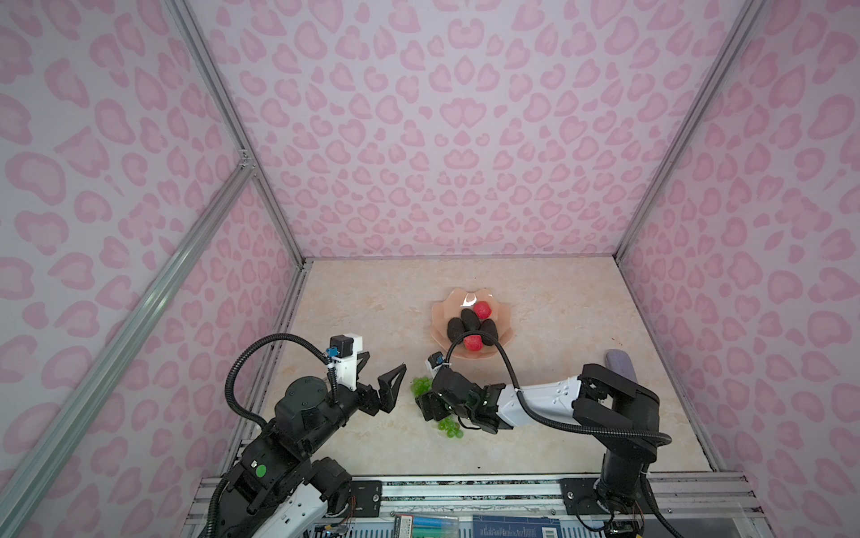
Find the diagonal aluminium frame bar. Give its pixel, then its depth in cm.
(242, 166), 92.1 cm
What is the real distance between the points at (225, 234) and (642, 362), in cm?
120.6
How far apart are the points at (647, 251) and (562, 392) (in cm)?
83.1
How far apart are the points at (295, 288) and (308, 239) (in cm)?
18.3
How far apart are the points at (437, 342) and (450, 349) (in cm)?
16.4
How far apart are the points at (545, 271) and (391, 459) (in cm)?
77.7
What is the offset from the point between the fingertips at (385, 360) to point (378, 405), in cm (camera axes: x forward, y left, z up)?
-7.4, 0.1, -6.3
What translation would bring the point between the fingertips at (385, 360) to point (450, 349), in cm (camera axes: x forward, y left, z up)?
12.0, -13.1, 0.1
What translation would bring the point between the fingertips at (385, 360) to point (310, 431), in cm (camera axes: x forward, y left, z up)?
-17.6, 8.1, -6.5
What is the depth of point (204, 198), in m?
0.80
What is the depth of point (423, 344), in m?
1.00
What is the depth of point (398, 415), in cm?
87.4
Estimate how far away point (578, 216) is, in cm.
114.3
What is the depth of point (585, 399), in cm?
48.0
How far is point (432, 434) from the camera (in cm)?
84.2
